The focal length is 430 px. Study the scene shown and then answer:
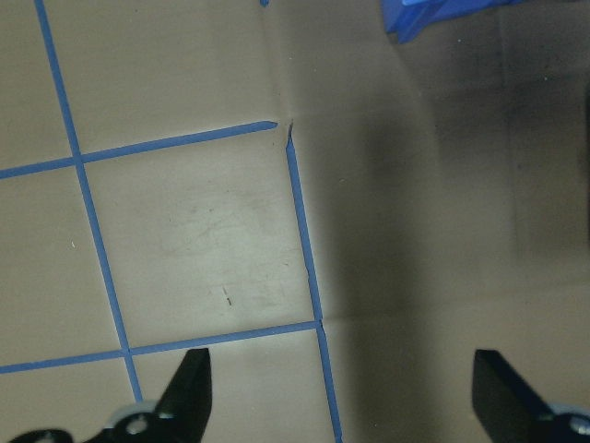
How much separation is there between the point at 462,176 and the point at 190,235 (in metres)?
0.314

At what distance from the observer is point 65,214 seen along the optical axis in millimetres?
498

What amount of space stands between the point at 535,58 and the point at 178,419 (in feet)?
1.613

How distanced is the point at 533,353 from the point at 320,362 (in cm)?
25.0

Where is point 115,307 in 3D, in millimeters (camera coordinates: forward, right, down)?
(514, -221, 103)

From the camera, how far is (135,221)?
495 millimetres

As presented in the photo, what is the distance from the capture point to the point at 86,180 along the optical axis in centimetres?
49.0

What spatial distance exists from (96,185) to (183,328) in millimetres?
196

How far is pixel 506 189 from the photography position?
471mm

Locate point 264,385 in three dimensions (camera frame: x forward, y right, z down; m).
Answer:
(0.522, -0.043, 0.200)

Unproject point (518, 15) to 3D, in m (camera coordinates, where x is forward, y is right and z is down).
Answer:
(0.441, 0.228, -0.214)

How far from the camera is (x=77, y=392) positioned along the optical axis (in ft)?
1.755

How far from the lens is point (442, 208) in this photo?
0.477 m

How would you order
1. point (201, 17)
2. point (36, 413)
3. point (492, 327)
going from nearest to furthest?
1. point (201, 17)
2. point (492, 327)
3. point (36, 413)

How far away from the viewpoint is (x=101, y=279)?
1.669 feet

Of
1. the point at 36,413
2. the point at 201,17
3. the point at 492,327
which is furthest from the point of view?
the point at 36,413

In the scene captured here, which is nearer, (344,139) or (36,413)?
(344,139)

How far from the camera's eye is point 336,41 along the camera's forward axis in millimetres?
454

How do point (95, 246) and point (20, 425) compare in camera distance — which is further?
point (20, 425)

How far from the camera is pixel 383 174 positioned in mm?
474

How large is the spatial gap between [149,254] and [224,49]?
24.7 cm

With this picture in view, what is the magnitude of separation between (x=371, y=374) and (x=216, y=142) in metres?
0.328

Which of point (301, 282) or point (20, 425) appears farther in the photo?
point (20, 425)
